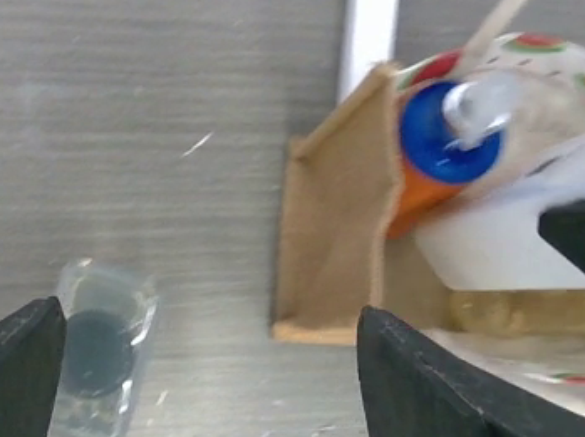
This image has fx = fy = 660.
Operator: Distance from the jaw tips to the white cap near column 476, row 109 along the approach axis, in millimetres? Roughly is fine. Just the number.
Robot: 167
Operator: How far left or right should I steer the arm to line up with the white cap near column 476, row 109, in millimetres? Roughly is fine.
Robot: 126 right
